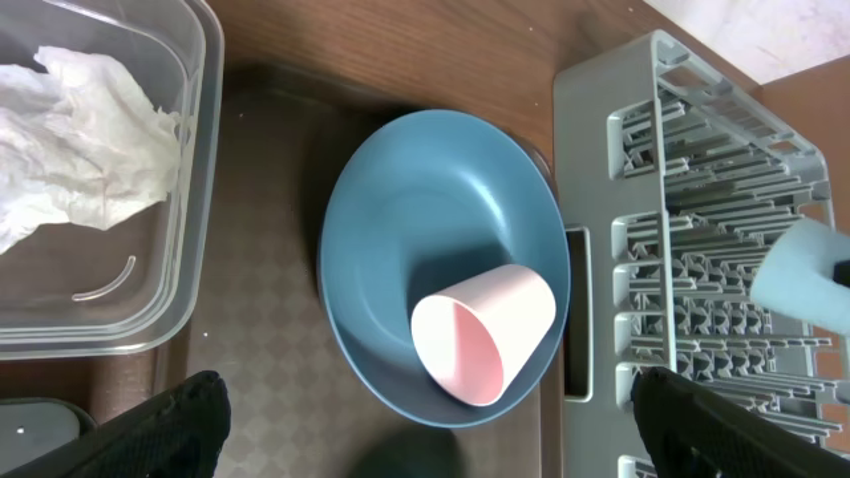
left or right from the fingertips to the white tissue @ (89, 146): Left.
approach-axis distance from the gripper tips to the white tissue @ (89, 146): 9.0 centimetres.
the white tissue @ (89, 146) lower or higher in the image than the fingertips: Higher.
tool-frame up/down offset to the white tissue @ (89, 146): 3.2 centimetres up.
